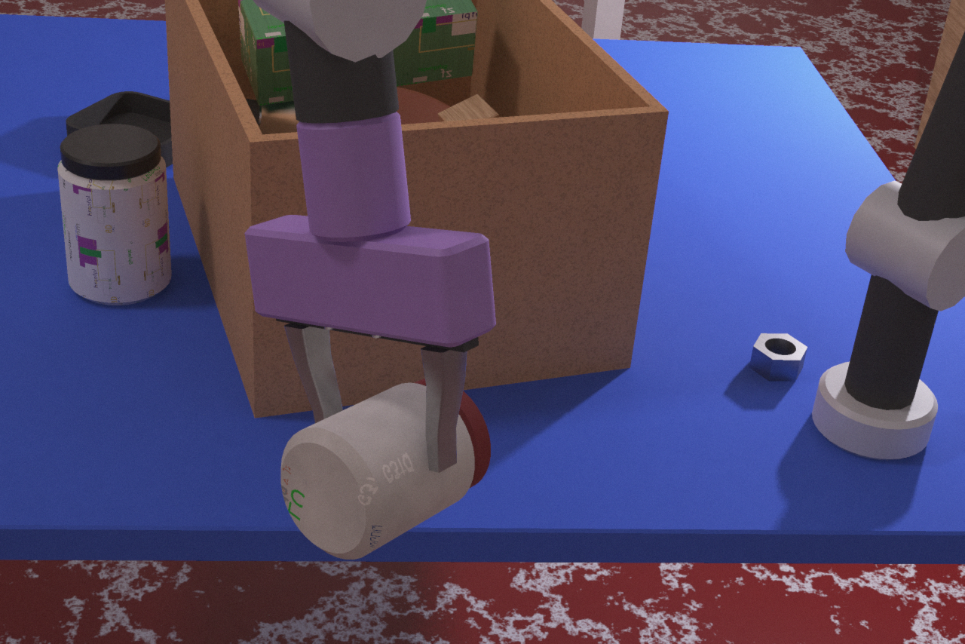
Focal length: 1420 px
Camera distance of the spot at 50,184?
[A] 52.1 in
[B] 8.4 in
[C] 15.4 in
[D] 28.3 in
A
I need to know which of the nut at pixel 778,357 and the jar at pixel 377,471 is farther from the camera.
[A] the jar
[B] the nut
B
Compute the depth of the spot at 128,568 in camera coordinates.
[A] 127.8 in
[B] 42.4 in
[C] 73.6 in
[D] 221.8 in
C
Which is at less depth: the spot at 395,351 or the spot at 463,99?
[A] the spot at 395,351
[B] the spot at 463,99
A
